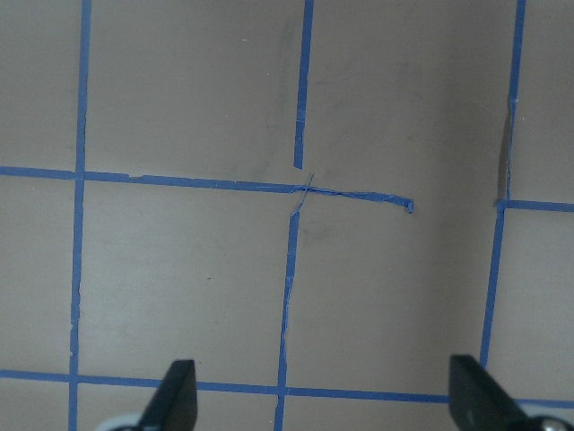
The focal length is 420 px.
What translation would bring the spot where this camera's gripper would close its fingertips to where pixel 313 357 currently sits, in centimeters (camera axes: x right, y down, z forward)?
(1.8, 10.9, 33.2)

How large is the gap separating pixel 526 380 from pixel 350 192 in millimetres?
314

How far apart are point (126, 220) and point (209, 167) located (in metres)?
0.112

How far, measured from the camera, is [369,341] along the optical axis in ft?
1.613

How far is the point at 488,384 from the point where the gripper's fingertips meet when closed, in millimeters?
61

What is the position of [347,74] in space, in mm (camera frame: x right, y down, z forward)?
(66, -159, 463)

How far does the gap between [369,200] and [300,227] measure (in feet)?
0.278

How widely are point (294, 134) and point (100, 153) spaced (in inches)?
8.62

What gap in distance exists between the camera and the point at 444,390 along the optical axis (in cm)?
49.9

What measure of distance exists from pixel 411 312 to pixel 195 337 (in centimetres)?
25.5

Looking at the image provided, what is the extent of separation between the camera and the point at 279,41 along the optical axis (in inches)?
18.05

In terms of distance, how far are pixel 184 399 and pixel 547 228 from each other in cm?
48.8

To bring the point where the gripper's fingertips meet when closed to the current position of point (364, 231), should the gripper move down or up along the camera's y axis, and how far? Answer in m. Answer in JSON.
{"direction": "up", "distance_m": 0.041}

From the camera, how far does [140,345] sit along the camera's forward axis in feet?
1.597

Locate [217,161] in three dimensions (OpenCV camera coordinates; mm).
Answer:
(-80, -63, 469)

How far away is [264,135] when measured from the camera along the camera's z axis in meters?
0.467

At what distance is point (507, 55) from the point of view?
46.4cm

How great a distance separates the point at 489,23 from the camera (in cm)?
46.0

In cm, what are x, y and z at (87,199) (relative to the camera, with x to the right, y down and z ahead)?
(-22.7, -1.9, 47.0)

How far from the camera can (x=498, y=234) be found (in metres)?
0.483

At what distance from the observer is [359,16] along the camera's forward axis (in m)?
0.457

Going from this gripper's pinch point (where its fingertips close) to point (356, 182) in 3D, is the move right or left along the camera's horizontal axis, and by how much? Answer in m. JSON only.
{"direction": "right", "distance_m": 0.066}
